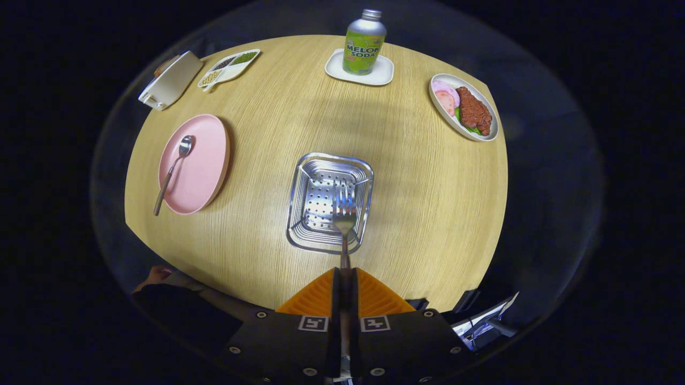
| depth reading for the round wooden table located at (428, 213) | 0.277 metres |
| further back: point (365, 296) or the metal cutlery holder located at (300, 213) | the metal cutlery holder located at (300, 213) |
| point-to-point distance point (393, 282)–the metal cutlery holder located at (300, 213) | 0.218 metres |
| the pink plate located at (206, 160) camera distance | 0.242 metres |
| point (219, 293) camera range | 0.256 metres |
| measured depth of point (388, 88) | 0.264 metres |
